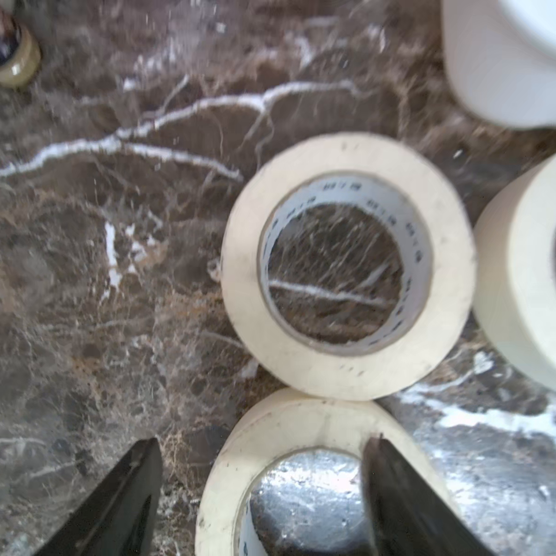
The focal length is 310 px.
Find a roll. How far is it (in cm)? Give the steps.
Pixel: (362, 170)
Edges: (348, 133), (348, 399)
Size in pixels = 399 − 133 = 266 px
Real size ≈ 11.5 cm
Depth = focal length × real size ÷ size in pixels = 310 × 11.5 ÷ 266 = 13.4 cm
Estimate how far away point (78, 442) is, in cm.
18.8
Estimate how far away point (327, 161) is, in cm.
14.9
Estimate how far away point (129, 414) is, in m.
0.186
